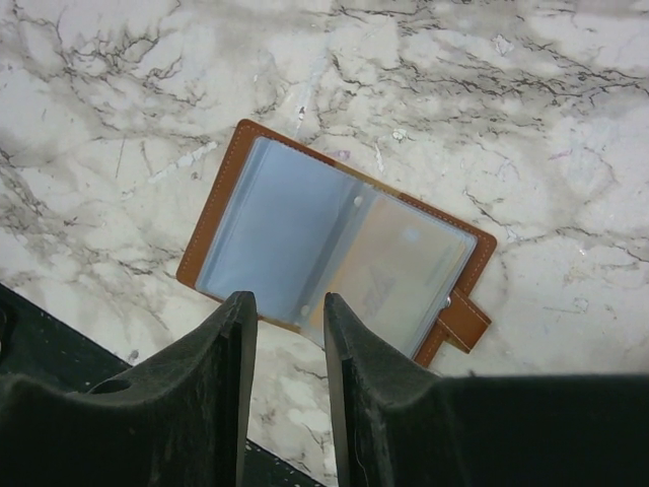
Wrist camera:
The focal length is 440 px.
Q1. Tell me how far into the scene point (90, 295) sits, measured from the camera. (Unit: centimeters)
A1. 32.3cm

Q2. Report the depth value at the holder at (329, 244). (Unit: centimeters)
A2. 25.3cm

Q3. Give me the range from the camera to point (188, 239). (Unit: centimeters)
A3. 29.7cm

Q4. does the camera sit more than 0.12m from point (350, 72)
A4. Yes

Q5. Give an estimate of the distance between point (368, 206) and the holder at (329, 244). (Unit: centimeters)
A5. 3.1cm

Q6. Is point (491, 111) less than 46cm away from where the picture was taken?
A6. Yes

